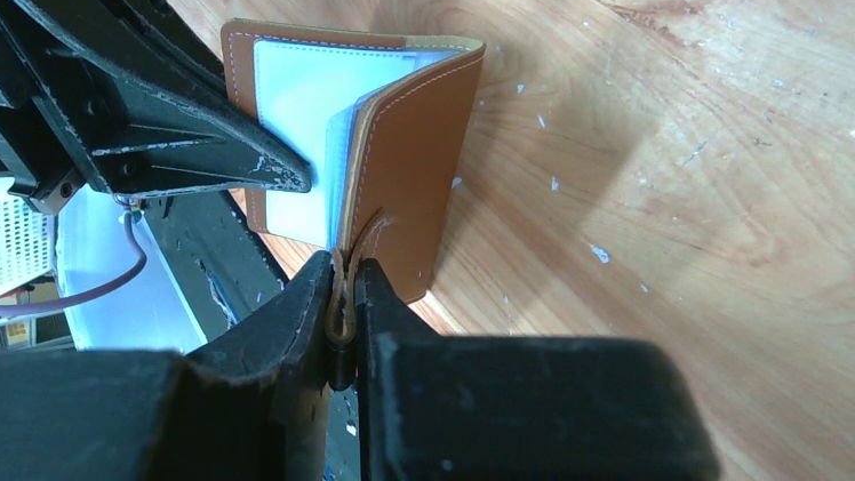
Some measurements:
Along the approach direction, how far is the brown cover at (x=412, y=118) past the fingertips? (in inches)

1 inch along the approach axis.

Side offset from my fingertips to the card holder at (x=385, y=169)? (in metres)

0.01 metres right or so.

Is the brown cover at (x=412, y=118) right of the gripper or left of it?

Right, I think.

